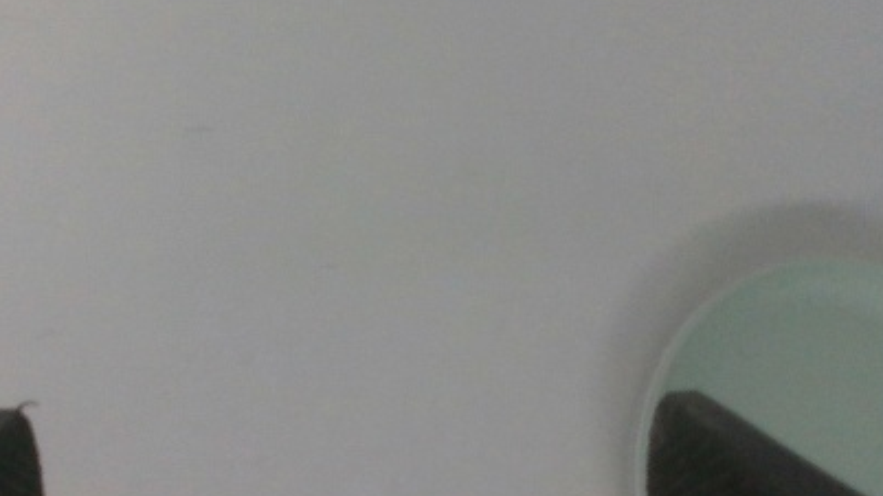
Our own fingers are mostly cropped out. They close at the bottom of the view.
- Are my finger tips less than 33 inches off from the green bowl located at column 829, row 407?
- yes
